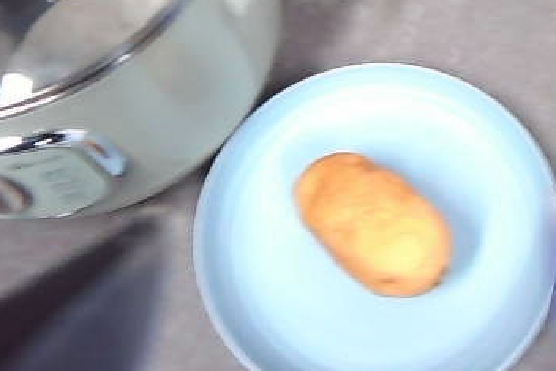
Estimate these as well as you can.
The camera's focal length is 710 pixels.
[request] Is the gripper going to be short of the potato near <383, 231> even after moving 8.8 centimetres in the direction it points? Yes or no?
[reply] yes
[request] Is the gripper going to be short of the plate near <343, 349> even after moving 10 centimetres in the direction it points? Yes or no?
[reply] yes
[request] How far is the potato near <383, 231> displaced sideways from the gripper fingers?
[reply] Roughly 11 millimetres right.
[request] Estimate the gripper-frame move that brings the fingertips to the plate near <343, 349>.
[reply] Go 9 millimetres left, 191 millimetres down and 186 millimetres forward.
